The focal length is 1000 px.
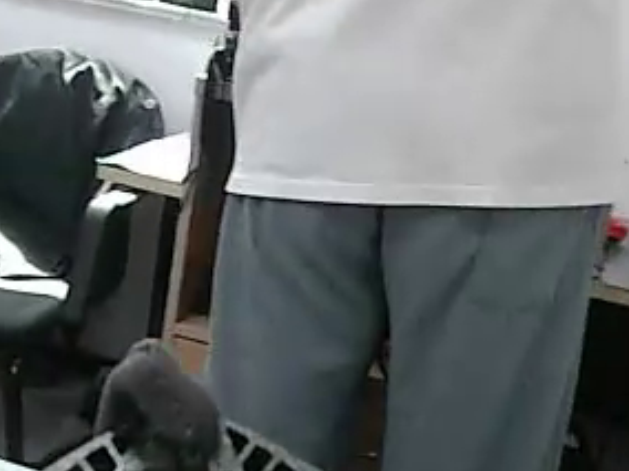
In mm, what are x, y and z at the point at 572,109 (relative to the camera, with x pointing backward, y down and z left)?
(-985, -119, -243)

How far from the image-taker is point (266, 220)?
1.00 metres

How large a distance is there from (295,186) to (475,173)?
0.563 ft

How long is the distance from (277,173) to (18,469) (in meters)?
0.42

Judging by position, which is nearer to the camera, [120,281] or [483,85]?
[483,85]

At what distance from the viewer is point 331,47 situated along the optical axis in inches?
38.38

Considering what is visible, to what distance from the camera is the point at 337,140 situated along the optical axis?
0.98 metres

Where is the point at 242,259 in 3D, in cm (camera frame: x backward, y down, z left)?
(-102.7, 2.5, 7.4)

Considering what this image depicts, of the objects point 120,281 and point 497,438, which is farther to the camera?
point 120,281

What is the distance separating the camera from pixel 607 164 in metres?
1.02

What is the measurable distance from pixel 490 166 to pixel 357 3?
0.20m

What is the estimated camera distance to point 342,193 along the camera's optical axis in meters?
0.98

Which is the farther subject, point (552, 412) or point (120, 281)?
point (120, 281)

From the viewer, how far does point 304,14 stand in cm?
99.3

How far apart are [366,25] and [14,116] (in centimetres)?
143.5

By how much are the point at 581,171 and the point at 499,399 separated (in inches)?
9.12

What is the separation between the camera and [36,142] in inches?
86.90

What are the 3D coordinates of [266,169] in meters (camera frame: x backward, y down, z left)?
(-1.018, -0.067, 0.048)

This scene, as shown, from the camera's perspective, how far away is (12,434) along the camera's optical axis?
1.93 metres

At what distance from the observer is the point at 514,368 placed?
960mm

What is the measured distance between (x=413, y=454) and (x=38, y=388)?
54.32 inches
